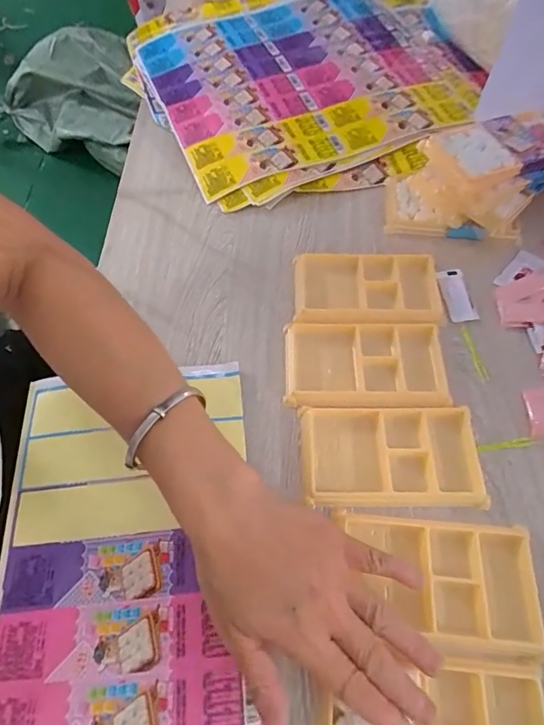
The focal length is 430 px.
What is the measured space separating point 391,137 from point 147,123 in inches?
11.78

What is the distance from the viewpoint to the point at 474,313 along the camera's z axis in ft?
1.337

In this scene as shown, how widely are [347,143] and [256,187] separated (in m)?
0.136

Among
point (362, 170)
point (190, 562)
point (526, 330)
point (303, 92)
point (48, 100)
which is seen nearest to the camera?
point (190, 562)

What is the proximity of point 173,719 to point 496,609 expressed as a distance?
8.65 inches

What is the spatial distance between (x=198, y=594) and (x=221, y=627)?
44mm

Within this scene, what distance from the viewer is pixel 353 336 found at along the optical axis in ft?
1.256

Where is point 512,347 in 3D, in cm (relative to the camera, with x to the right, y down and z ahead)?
(21.8, -1.4, 39.4)

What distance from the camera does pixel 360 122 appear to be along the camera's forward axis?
0.519m

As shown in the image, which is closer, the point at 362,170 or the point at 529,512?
the point at 529,512

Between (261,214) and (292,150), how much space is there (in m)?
0.093

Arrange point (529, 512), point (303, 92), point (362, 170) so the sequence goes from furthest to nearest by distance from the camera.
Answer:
point (303, 92)
point (362, 170)
point (529, 512)

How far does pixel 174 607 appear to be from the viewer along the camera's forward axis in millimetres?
282

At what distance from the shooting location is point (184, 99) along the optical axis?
0.544 m

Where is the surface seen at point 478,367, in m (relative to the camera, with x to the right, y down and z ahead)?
(0.183, 0.004, 0.385)

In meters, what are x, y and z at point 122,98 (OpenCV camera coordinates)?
(-0.506, -0.897, 1.475)

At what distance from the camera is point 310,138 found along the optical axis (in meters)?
0.509

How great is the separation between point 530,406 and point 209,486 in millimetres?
277

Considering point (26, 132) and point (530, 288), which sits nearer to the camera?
point (530, 288)

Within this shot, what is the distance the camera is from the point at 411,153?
519 mm

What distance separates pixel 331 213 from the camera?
0.473m

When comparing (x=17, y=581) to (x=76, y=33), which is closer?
(x=17, y=581)

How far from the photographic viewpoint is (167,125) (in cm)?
53.3
